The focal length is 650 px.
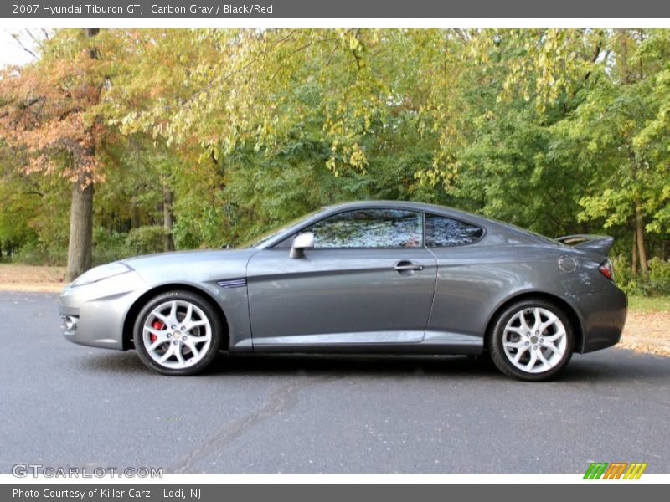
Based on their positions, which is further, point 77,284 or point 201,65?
point 201,65

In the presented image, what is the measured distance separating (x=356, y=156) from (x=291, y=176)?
20.6 ft

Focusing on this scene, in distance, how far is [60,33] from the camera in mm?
17812

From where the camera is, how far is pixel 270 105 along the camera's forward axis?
10.3 meters

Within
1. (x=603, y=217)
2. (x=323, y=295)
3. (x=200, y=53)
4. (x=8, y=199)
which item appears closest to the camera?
(x=323, y=295)

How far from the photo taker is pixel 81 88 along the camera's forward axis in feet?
56.2

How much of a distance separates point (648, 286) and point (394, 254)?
14.6 meters

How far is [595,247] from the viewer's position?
18.9ft

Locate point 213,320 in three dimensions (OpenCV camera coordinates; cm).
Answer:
(-100, 57, 532)

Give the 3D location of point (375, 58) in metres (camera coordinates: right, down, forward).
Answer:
(1.31, -6.22, 20.94)

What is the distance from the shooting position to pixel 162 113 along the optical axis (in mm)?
9531

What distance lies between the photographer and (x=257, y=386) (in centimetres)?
517

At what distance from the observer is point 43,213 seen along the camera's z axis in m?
34.2

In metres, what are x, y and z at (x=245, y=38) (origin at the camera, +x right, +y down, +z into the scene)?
(-1.23, -2.92, 8.95)

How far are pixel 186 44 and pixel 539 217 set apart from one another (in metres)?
11.0

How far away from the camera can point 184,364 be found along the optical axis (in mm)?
5352

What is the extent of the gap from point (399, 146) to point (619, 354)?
15476 millimetres

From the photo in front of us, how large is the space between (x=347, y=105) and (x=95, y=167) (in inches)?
314

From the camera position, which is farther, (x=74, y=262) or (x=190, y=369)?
(x=74, y=262)

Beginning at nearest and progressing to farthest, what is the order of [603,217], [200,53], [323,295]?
[323,295] → [200,53] → [603,217]

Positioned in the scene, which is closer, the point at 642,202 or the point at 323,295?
the point at 323,295

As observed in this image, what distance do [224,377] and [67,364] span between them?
5.18 feet

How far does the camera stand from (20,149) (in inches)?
687
